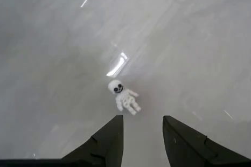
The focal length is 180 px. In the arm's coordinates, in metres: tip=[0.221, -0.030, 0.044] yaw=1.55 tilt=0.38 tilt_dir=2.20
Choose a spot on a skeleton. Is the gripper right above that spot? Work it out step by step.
Skeleton: at (124, 95)
Spot straight below the gripper: (123, 108)
Offset right in the image ~ 0.001 m
Offset up in the image ~ 0.011 m
Image right, in the arm's axes = (cos(yaw), sin(yaw)) = (cos(1.55), sin(1.55)) = (0.021, 1.000)
Image up, in the arm's axes = (-sin(yaw), cos(yaw)) = (-1.000, 0.021)
Move = offset right * image right + offset up * image up = 0.001 * (0.021, 1.000) + 0.011 * (-1.000, 0.021) = (-0.011, 0.001) m
Target = tip + move = (0.221, -0.030) + (-0.011, 0.001) = (0.210, -0.029) m
Length of the move = sqrt((-0.011)**2 + 0.001**2) = 0.011 m
Lined up (within 0.02 m)? 0.011 < 0.02, so yes
